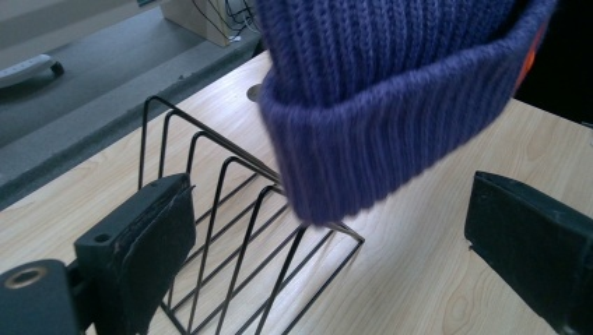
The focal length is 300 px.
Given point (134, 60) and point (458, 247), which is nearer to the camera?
point (458, 247)

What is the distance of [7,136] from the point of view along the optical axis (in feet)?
4.054

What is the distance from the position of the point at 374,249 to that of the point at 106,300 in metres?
0.305

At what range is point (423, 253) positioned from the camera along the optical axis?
328 millimetres

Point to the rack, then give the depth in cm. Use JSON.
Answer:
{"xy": [230, 231], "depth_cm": 34.8}

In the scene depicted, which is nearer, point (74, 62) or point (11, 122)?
point (11, 122)

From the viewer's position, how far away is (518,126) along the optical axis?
44.5 cm

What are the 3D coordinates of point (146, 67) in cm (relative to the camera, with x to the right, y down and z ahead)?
(-75.6, -50.4, 151.5)

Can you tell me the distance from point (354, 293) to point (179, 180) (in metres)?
0.267

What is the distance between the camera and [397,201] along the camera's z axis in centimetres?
37.0

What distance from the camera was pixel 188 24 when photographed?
5.659ft

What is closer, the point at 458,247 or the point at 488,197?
the point at 488,197

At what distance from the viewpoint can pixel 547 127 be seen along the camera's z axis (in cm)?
44.3

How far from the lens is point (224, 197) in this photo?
37.1cm

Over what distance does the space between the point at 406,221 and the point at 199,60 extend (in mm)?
1494

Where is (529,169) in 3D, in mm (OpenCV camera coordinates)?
(306, 2, 396)

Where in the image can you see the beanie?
(392,119)

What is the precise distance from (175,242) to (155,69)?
1.660 meters

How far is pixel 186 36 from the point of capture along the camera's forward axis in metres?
1.697
